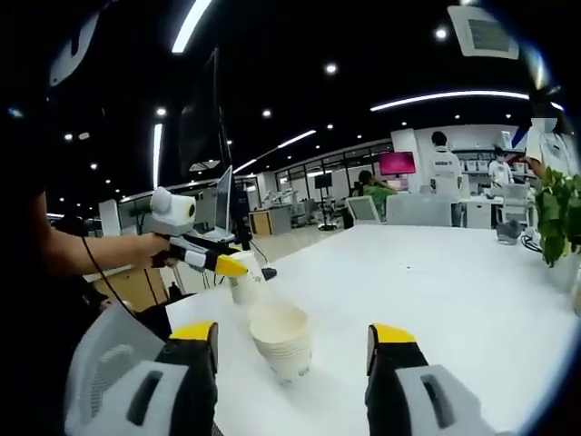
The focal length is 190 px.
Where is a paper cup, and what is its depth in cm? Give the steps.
Pixel: (247, 288)
Edges: (230, 281), (263, 275)
Size in pixels = √((263 - 230)² + (281 - 275)²) = 34 px
Actual size ≈ 5.6 cm
Distance = focal length × actual size / size in pixels = 190 × 5.6 / 34 = 31.3 cm
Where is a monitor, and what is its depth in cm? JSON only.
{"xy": [398, 163], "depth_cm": 255.8}
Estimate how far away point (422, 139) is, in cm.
375.3
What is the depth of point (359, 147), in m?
5.09
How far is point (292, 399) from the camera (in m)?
0.19
